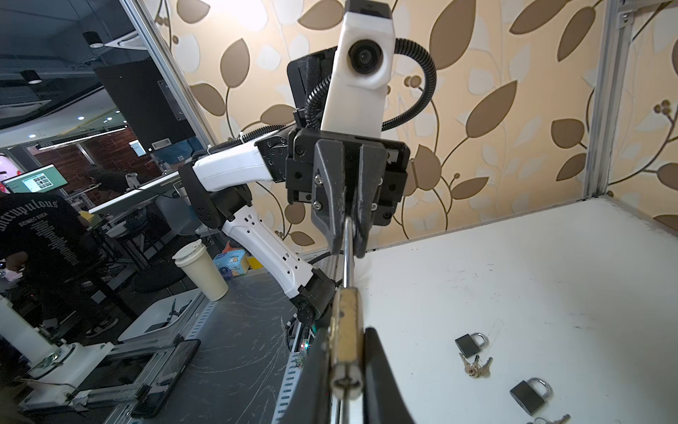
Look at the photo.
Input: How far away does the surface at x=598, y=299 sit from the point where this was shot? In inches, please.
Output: Approximately 17.2 in
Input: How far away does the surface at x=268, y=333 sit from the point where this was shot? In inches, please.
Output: Approximately 24.3 in
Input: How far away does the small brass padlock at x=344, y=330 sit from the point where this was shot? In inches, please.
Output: Approximately 3.2 in
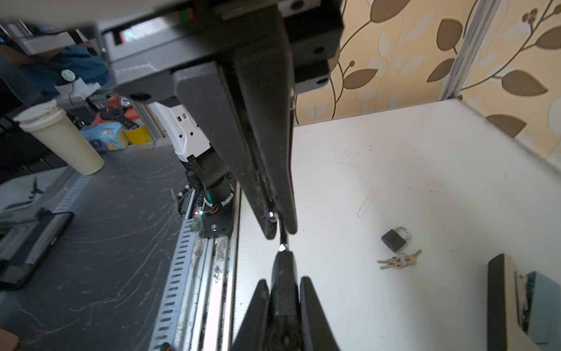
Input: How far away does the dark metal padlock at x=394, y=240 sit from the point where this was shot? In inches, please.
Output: Approximately 14.8 in
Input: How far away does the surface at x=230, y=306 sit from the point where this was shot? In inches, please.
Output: Approximately 13.9 in
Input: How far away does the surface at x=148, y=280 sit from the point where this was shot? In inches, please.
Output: Approximately 15.8 in
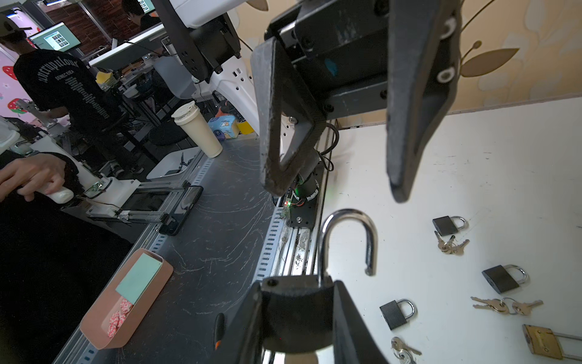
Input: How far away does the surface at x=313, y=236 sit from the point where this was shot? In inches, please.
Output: Approximately 18.1 in
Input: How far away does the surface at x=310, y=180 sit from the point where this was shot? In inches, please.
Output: Approximately 20.2 in
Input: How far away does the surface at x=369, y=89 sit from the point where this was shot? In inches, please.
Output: Approximately 5.1 in
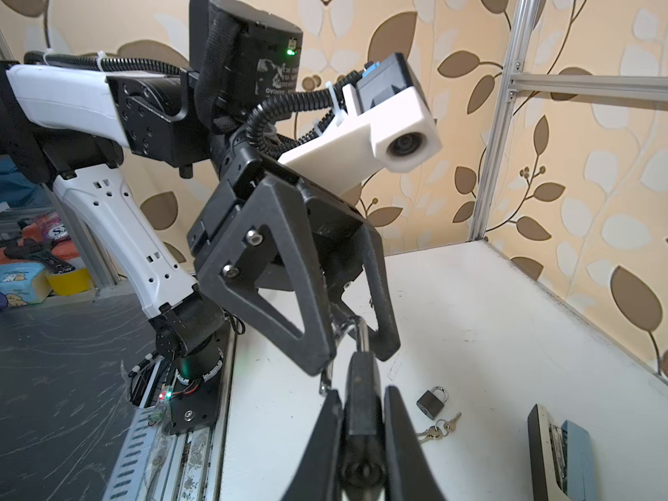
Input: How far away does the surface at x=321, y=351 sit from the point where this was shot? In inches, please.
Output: Approximately 4.6 in
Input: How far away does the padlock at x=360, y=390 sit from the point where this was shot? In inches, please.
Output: Approximately 3.6 in
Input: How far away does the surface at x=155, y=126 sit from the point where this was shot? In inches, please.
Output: Approximately 8.7 in
